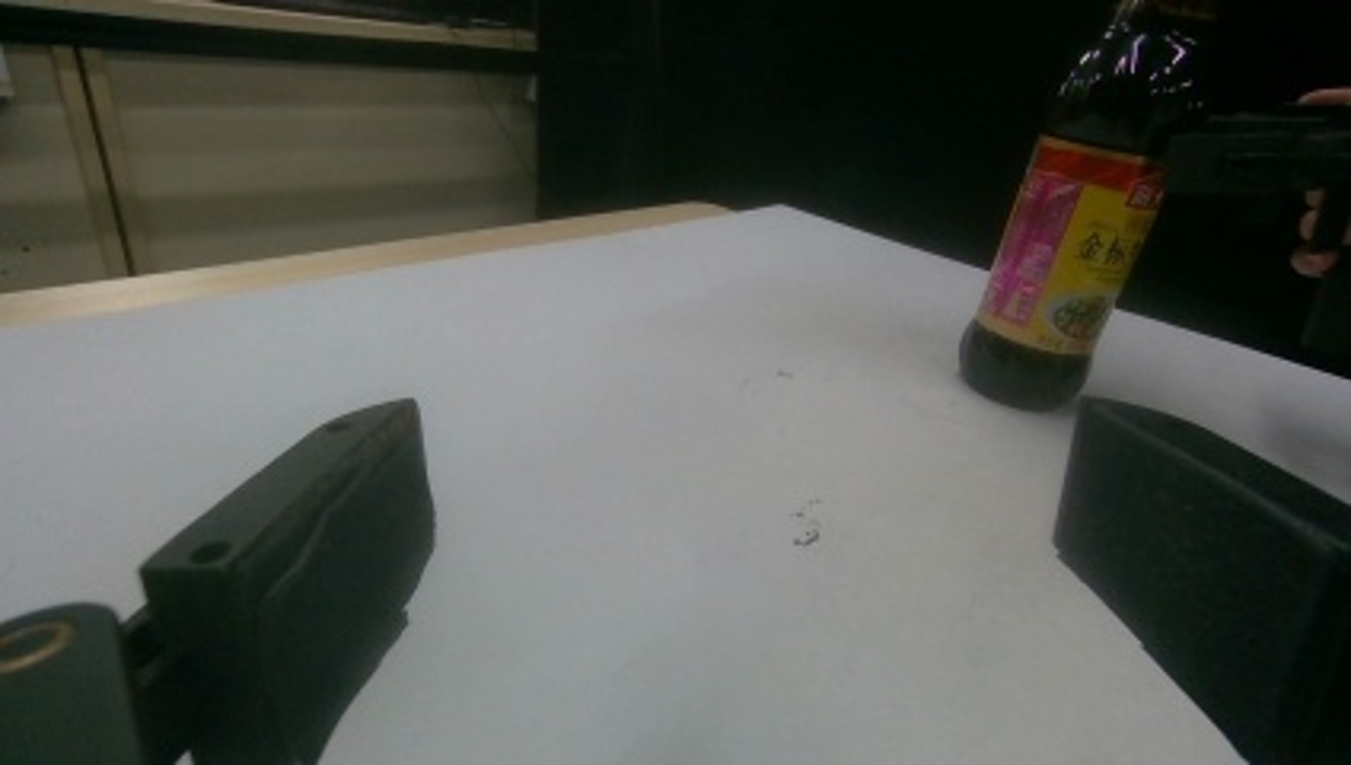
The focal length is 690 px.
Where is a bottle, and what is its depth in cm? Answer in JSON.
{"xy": [1129, 100], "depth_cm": 29.4}
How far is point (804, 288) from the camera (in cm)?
49.3
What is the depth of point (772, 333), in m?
0.41
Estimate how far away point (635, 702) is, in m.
0.18
